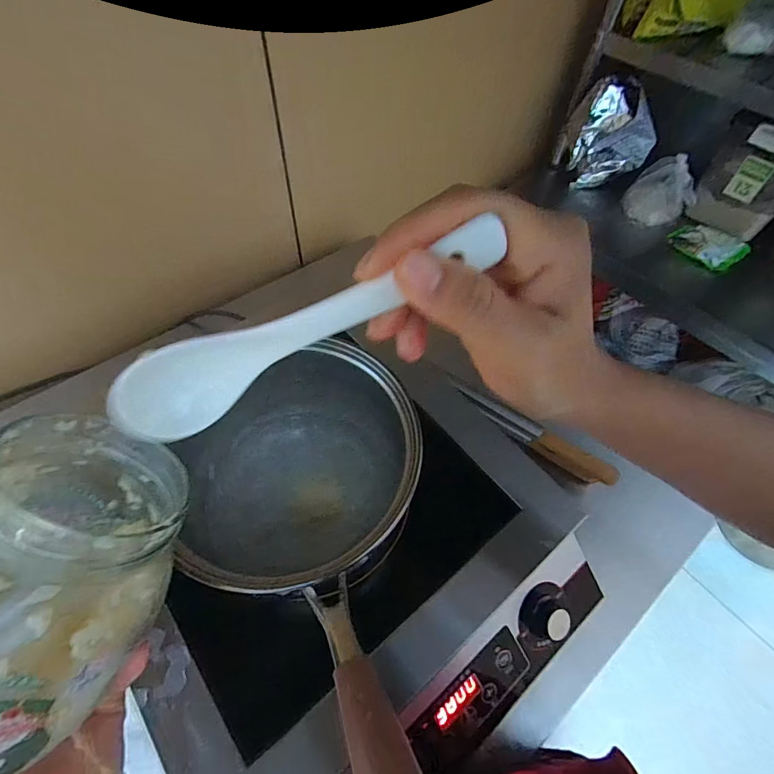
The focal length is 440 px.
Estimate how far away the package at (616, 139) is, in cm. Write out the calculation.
Edges: (607, 76), (606, 182)
True size across the line of sight ≈ 25.9 cm
Size in the image = √((607 − 606)² + (182 − 76)²) = 106 px
Distance from the camera = focal length × true size / size in the image = 440 × 25.9 / 106 = 107.5 cm
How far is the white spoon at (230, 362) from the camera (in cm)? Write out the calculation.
Edges: (110, 419), (506, 254)
True size across the line of sight ≈ 16.6 cm
Size in the image = √((506 − 110)² + (419 − 254)²) = 429 px
Distance from the camera = focal length × true size / size in the image = 440 × 16.6 / 429 = 17.0 cm
